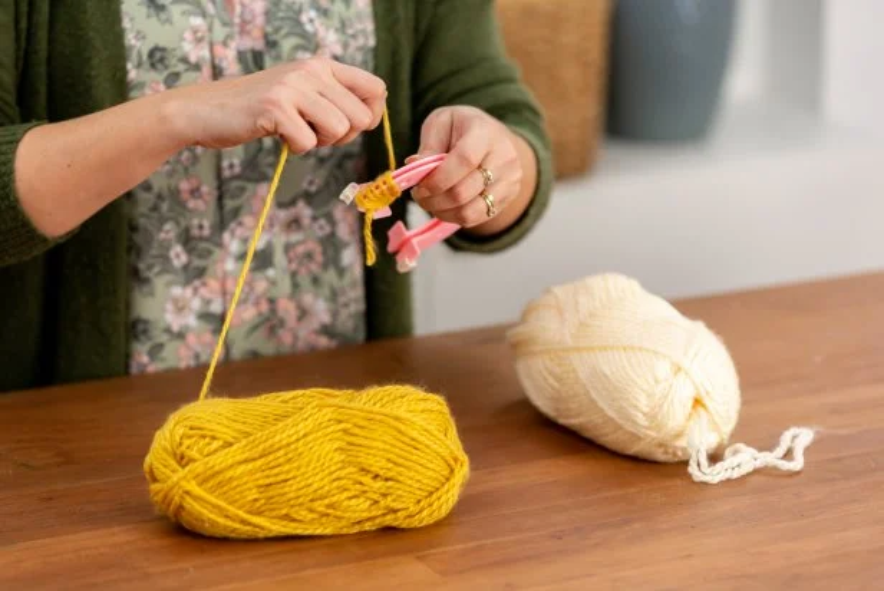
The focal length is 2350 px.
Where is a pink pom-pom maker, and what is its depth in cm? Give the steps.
Location: (399, 231)
Endpoints: (405, 165), (414, 267)
Apparent size = sqrt((414 - 405)^2 + (267 - 165)^2) = 102 px
Real size: about 6.6 cm
Distance = focal length * real size / apparent size = 2350 * 6.6 / 102 = 152.1 cm
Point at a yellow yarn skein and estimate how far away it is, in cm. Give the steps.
Location: (304, 451)
Endpoints: (147, 456), (459, 445)
Apparent size = sqrt((459 - 147)^2 + (456 - 445)^2) = 312 px
Real size: about 17.3 cm
Distance = focal length * real size / apparent size = 2350 * 17.3 / 312 = 130.3 cm
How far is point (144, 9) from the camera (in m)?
1.562
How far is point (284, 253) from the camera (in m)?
1.646
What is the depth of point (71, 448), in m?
1.446
